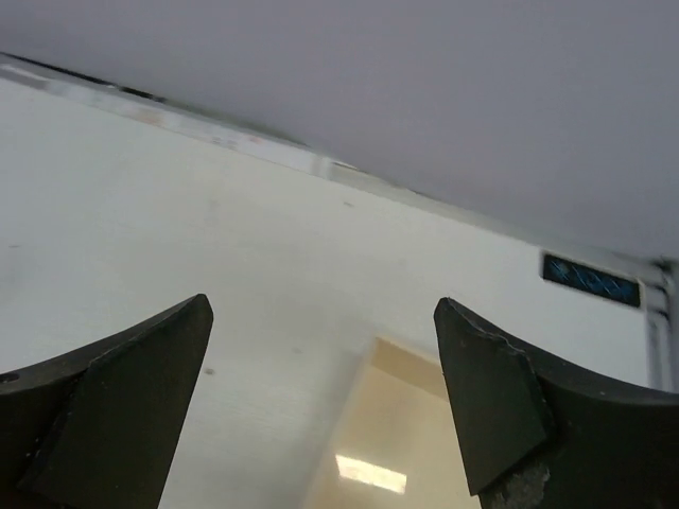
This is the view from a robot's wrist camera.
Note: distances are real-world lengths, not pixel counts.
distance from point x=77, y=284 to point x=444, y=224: 34.7 cm
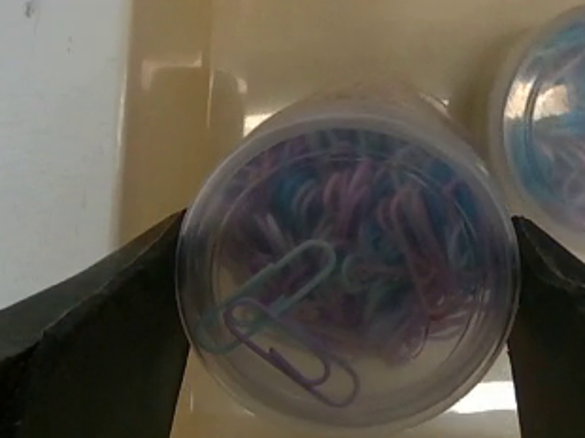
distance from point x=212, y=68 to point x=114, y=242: 8.1 cm
